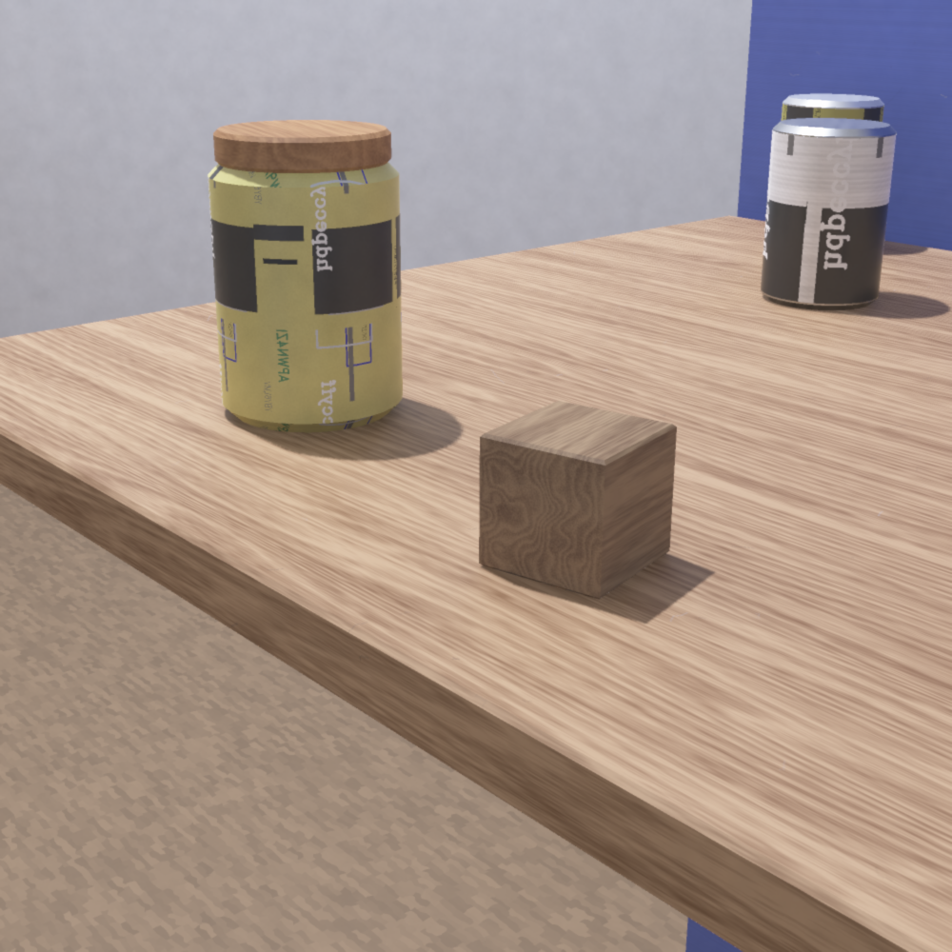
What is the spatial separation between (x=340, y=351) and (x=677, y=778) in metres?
0.304

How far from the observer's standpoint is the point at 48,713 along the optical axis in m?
2.153

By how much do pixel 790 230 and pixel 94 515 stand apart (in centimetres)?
47.7

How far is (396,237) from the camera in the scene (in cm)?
61.5

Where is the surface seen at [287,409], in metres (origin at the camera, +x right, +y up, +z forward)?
(-0.084, 0.029, 0.609)

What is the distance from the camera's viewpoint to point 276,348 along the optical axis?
1.968ft

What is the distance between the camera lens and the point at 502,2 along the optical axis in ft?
11.892

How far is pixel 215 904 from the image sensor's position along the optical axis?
1713mm

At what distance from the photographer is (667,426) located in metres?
0.470

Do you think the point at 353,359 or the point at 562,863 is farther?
the point at 562,863

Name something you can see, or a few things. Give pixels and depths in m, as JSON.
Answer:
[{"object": "jar", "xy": [307, 273], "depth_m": 0.587}, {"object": "block", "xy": [576, 496], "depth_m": 0.446}]

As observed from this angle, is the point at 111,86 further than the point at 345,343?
Yes

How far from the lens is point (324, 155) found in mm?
576

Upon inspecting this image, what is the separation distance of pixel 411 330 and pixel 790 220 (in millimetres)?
245

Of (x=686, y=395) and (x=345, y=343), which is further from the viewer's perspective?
(x=686, y=395)

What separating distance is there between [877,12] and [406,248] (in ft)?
9.434

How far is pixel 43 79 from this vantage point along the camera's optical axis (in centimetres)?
383.9

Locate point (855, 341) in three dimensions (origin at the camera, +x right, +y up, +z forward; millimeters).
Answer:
(216, 77, 778)
